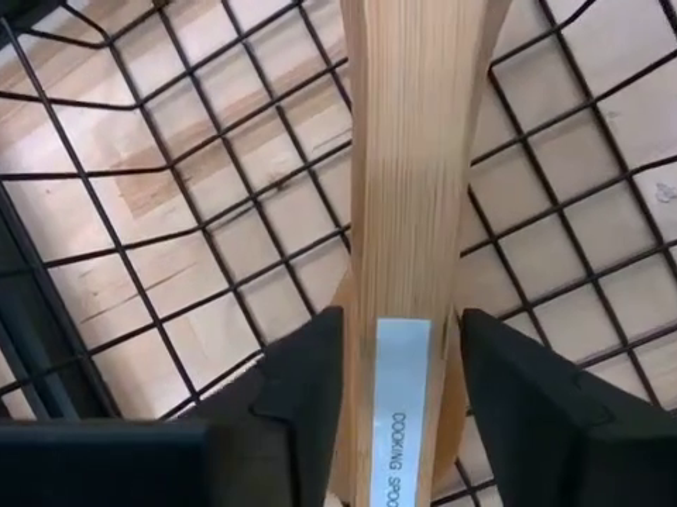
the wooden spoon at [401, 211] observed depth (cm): 9
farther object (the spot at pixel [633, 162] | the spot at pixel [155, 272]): spot at pixel [155, 272]
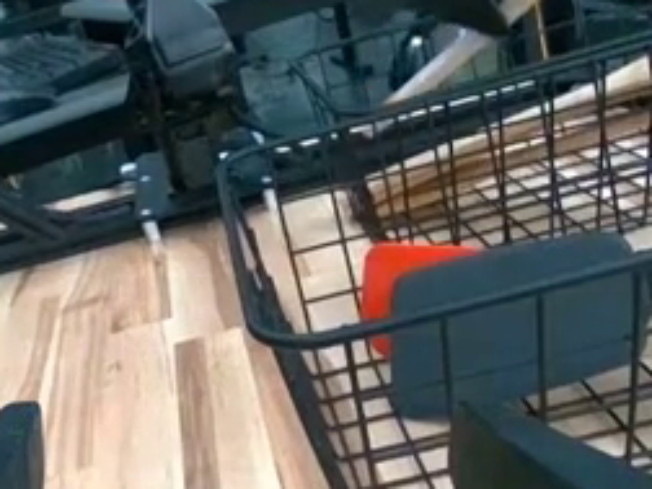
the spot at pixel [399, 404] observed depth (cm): 42
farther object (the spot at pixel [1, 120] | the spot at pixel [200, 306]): spot at pixel [1, 120]
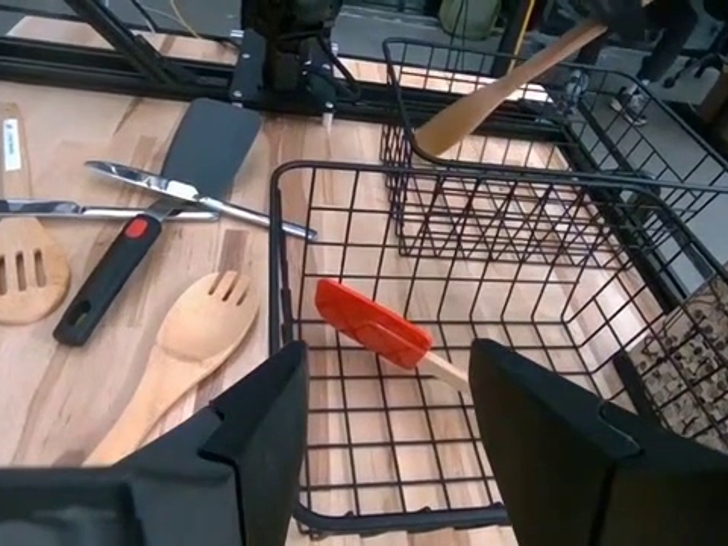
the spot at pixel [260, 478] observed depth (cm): 7
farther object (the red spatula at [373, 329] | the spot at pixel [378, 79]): spot at pixel [378, 79]
